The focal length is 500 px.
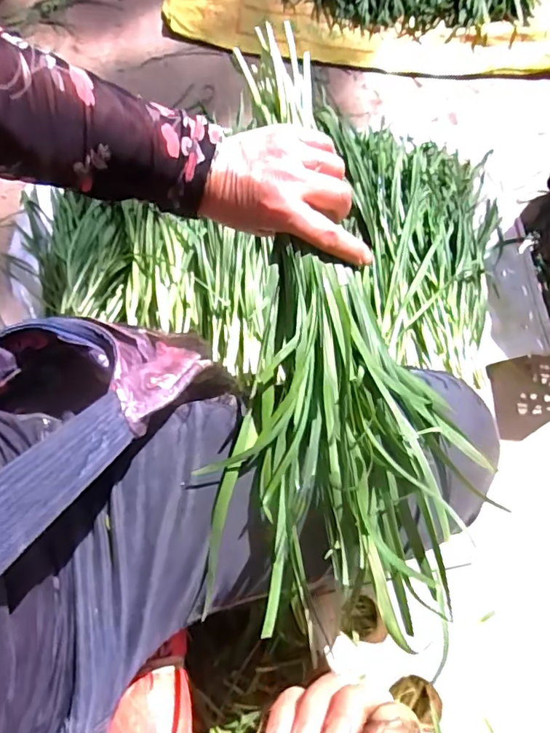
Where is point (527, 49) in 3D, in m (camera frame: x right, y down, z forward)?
(0.515, -0.647, 1.023)

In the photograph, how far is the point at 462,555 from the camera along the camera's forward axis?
1.599 feet

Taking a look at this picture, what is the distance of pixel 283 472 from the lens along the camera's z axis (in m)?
0.33

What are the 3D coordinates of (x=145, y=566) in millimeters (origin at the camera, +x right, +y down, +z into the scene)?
(-89, 138, 346)

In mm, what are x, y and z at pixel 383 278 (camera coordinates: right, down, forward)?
(145, -117, 666)

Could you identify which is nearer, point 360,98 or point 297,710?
point 297,710

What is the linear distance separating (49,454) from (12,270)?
0.70 metres

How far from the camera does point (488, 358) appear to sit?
760 millimetres

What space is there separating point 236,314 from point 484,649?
43.5cm

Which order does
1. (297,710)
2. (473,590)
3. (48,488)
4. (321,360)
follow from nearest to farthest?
(48,488), (297,710), (321,360), (473,590)

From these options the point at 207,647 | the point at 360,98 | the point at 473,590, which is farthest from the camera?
the point at 360,98

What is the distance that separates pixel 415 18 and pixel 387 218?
62.8 cm

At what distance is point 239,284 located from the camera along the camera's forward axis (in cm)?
62.6

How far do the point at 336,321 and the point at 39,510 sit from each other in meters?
0.22

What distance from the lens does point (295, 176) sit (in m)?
0.36

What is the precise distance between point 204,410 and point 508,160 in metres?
0.83

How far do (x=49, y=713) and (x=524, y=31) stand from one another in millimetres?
1330

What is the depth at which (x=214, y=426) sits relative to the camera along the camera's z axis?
36.5cm

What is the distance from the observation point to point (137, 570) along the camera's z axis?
0.34 metres

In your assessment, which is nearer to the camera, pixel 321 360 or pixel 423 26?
pixel 321 360

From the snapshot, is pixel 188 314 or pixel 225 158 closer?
pixel 225 158

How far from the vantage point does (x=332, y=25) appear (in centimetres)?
104.5

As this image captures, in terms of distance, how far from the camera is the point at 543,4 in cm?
106.0
